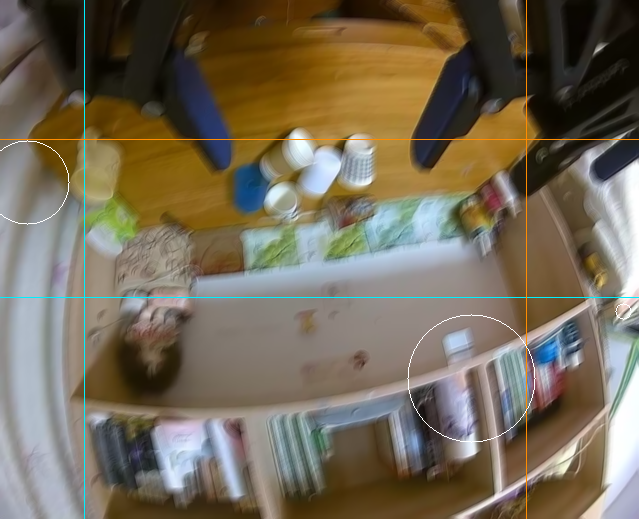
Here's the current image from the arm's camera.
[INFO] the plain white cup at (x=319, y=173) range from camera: 51cm
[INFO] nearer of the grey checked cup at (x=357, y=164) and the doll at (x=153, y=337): The grey checked cup
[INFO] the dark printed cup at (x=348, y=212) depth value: 65cm
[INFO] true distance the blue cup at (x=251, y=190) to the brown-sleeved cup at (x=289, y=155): 11cm
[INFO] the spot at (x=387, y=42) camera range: 34cm
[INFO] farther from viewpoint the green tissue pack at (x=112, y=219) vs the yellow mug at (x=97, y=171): The green tissue pack
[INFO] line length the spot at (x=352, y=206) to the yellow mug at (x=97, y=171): 54cm
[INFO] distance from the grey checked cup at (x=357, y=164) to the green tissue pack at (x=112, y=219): 52cm
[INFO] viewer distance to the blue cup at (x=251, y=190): 51cm
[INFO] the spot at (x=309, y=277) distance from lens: 76cm
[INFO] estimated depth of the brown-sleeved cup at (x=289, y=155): 45cm
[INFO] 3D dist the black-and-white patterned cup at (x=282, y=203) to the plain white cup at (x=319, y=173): 12cm
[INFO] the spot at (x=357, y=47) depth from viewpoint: 32cm
